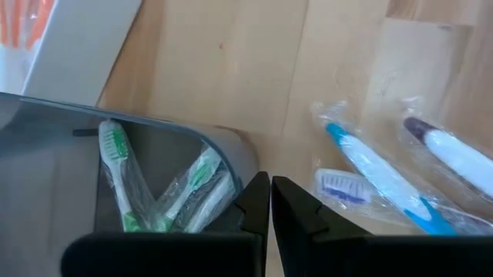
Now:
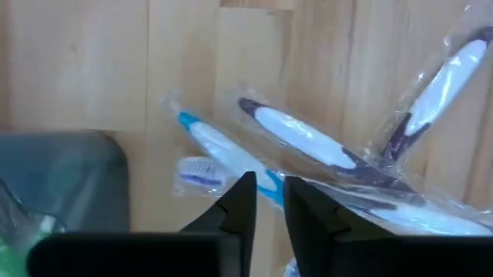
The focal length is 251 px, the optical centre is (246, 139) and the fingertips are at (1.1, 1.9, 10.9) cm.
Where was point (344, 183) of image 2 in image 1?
out of view
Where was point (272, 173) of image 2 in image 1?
[426, 201]
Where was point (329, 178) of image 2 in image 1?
[491, 215]
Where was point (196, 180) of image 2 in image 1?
[335, 194]
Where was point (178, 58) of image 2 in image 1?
[330, 65]
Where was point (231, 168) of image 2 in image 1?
[378, 188]
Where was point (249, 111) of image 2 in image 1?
[417, 133]
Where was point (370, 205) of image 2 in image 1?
out of view
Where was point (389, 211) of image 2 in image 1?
out of view
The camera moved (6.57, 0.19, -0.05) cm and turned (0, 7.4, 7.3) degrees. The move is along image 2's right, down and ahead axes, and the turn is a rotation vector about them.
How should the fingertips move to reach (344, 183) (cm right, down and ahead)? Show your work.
In image 1: out of view, so can't triangulate
Depth ≈ 13.9 cm
Right of the camera = (x - centre x) · depth / focal length = (344 - 246) · 13.9 / 251 = 5.4 cm
Down from the camera = (y - centre y) · depth / focal length = (183 - 139) · 13.9 / 251 = 2.4 cm
Offset = (right, down, depth) - fingertips = (5.4, 2.4, 13.9) - (1.1, 1.9, 10.9) = (4.3, 0.5, 3.0) cm
Between the fingers? no
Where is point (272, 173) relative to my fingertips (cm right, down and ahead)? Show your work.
In image 1: (426, 201)
Lens distortion: small
Corrected for the turn = (426, 201) rotated by (0, -7.4, -7.3) degrees = (387, 177)
Shift in x = 387 - 272 = 115 px
Pixels from centre = 387 - 246 = 141 px
Depth = (focal length · move right - pixels from centre · move ahead) / shift = (251 · 6.57 - 141 · (-0.05)) / 115 = (1649.07 - (-7.05)) / 115 = 1656.12 / 115 = 14.4 cm
Right of the camera = (x - centre x) · depth / focal length = (272 - 246) · 14.4 / 251 = 1.5 cm
Down from the camera = (y - centre y) · depth / focal length = (173 - 139) · 14.4 / 251 = 2.0 cm
Offset = (right, down, depth) - fingertips = (1.5, 2.0, 14.4) - (1.1, 1.9, 10.9) = (0.4, 0.1, 3.5) cm
Between the fingers? no
